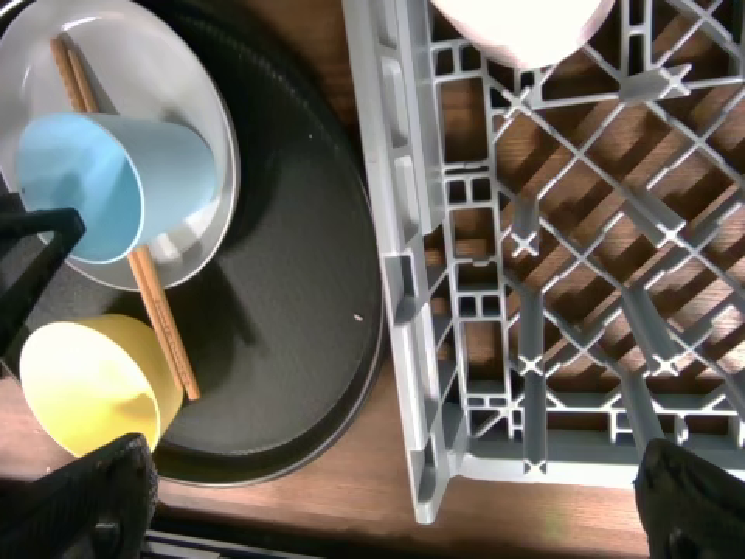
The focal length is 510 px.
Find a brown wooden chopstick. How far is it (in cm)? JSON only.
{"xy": [67, 61], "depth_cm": 32.2}
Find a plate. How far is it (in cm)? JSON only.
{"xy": [151, 79], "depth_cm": 31.6}
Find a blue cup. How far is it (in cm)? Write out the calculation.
Pixel: (120, 168)
Edge pixels: (116, 117), (116, 260)
Apparent size = 260 - 117 = 143 px
Real size ~ 7.2 cm
Depth = focal length * real size / apparent size = 510 * 7.2 / 143 = 25.7 cm
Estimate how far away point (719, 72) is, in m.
0.233
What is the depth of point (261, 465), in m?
0.390
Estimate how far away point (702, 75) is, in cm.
23.5
